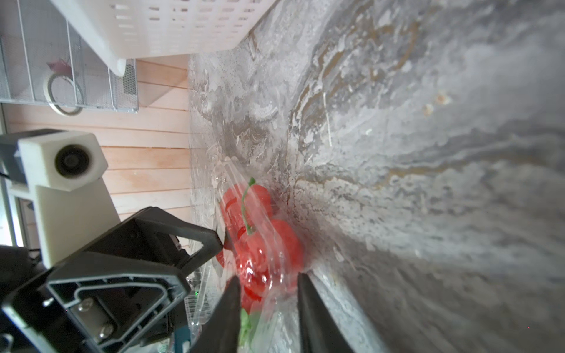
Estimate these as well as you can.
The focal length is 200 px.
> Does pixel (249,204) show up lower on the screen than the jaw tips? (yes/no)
No.
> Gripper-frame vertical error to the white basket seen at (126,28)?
4.2 in up.
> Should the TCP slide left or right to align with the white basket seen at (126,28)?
Left.
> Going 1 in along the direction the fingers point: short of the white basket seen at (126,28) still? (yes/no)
Yes.
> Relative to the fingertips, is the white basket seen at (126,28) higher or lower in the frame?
Higher.
